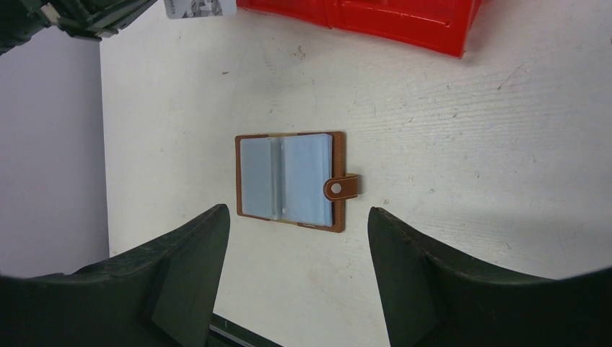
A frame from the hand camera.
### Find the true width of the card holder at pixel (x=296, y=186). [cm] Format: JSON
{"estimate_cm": 10.1}

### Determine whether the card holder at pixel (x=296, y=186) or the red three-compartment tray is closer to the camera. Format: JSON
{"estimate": "red three-compartment tray"}

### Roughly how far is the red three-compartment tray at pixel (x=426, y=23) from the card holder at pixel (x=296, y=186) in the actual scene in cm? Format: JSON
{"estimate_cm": 19.9}

